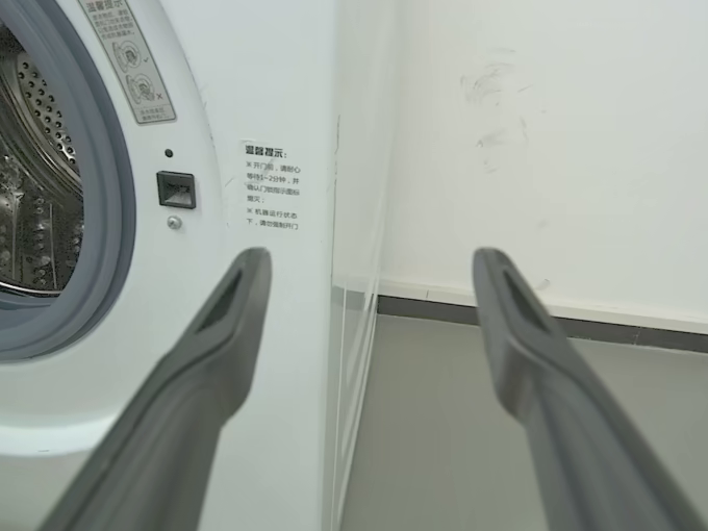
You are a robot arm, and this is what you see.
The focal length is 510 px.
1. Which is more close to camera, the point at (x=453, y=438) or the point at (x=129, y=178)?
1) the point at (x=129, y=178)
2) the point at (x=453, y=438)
1) the point at (x=129, y=178)
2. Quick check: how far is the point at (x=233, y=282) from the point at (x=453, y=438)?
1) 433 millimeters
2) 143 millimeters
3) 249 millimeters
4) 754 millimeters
4) 754 millimeters
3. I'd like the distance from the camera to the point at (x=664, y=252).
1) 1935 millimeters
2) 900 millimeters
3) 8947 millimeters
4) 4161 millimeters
2) 900 millimeters
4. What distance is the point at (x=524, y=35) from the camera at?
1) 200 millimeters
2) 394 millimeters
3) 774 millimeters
3) 774 millimeters
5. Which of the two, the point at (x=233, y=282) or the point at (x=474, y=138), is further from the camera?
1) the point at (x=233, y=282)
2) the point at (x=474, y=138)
2) the point at (x=474, y=138)
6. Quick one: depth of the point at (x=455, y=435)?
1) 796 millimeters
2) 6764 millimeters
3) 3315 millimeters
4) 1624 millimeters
1) 796 millimeters
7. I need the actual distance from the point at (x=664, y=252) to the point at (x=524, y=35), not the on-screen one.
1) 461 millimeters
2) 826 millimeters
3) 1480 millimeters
1) 461 millimeters
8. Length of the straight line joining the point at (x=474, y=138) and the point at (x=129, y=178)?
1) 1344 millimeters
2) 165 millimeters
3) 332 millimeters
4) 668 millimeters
4) 668 millimeters
